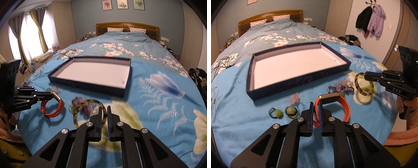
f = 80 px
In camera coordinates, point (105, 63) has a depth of 0.33 m.
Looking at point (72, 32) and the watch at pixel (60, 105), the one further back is point (72, 32).
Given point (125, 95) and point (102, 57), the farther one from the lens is point (102, 57).
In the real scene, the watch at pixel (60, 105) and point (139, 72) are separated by 0.27 m, point to point.
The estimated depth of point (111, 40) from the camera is 0.94 m.
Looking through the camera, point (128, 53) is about 0.61 m away.
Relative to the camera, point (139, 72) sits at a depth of 0.26 m.
